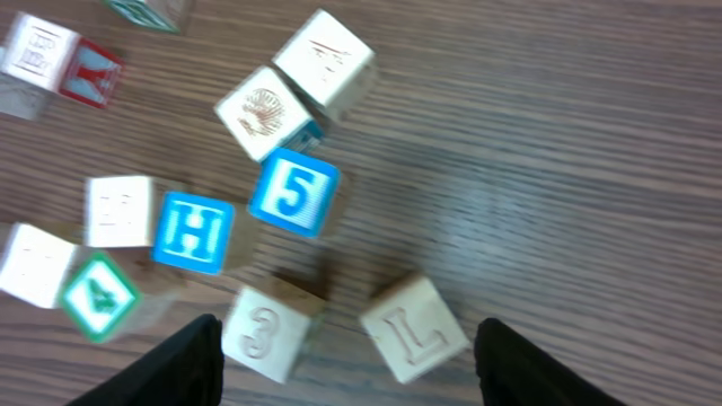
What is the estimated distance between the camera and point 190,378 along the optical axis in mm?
70

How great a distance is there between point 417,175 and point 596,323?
3.91 inches

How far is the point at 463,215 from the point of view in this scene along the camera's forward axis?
0.546 ft

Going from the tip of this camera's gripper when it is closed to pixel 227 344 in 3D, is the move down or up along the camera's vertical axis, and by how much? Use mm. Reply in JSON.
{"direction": "down", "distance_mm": 22}

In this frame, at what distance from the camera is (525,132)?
16.6cm

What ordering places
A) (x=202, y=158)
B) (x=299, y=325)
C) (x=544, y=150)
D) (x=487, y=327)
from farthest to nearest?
(x=202, y=158)
(x=544, y=150)
(x=299, y=325)
(x=487, y=327)

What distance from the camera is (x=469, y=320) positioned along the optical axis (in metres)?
0.162

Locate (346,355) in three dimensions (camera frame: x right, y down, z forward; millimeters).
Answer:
(-5, 71, 168)

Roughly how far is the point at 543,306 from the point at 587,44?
0.120m

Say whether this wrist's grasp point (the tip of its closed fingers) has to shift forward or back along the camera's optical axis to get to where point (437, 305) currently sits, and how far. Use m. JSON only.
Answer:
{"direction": "forward", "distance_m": 0.040}

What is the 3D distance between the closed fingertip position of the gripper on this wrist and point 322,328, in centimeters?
8.1

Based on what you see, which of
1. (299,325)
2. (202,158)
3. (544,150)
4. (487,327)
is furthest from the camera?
(202,158)

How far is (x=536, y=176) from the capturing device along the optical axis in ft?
0.537

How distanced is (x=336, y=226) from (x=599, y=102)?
13.1cm

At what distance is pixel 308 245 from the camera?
0.175 metres

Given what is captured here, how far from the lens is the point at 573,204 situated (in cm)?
16.1

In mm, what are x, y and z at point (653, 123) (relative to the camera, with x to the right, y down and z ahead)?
(130, -34, 159)

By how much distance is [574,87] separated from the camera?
6.49 inches

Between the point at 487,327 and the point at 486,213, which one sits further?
the point at 486,213

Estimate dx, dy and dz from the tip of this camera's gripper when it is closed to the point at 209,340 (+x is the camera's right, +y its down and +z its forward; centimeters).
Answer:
(-3.2, -0.5, -1.5)

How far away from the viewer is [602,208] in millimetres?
159

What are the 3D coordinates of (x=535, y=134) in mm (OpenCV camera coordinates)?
(81, -30, 165)

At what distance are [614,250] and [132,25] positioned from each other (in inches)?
10.49

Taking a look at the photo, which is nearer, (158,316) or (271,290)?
(271,290)

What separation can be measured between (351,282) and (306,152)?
0.065 m

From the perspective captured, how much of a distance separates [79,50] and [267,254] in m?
0.133

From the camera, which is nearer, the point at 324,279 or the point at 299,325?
the point at 299,325
